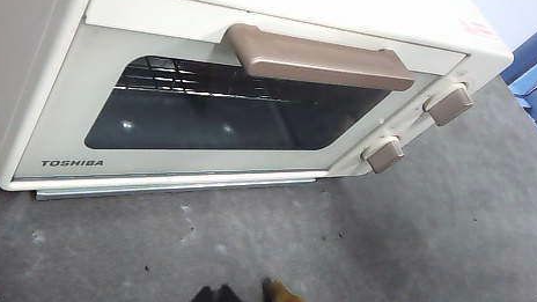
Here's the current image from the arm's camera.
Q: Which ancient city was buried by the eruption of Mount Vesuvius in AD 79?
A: The Roman city of Pompeii was buried by that eruption.
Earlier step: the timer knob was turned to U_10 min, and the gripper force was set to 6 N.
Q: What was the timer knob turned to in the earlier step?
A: U_10 min
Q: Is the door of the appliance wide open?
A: No, it's closed.
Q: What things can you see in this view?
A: A cream Toshiba toaster oven with a brown handle and two brown knobs, a wire rack inside it, a grey surface, something blue at the right edge, and dark and orange-yellow tips at the bottom edge.
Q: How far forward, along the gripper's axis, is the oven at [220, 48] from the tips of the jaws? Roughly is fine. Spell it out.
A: Nineteen centimetres
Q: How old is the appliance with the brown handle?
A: Can't tell from the photo.
